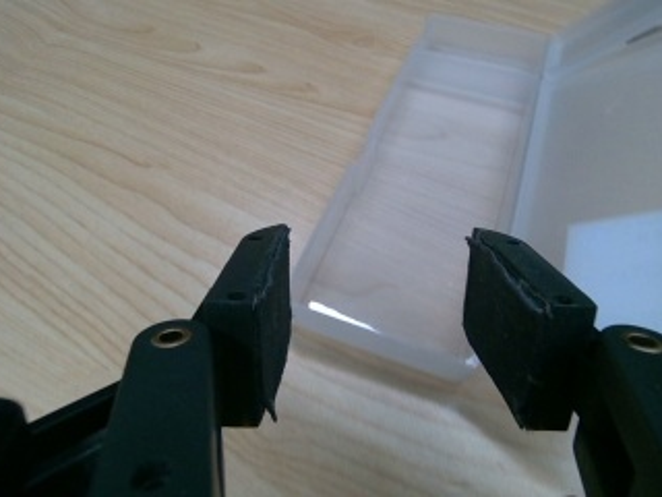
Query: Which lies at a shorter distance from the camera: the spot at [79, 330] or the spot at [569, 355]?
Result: spot at [569, 355]
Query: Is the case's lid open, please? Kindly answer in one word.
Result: Yes
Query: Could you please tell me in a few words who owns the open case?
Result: Can't tell from the photo.
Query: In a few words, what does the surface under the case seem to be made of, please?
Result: Wood, or a wood-look material.
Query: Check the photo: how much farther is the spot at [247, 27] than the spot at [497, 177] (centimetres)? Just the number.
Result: 7.9
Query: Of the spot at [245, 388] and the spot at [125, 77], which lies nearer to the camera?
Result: spot at [245, 388]
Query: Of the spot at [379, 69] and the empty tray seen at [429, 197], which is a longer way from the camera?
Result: spot at [379, 69]
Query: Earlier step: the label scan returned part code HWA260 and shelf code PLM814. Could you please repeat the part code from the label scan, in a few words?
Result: HWA260
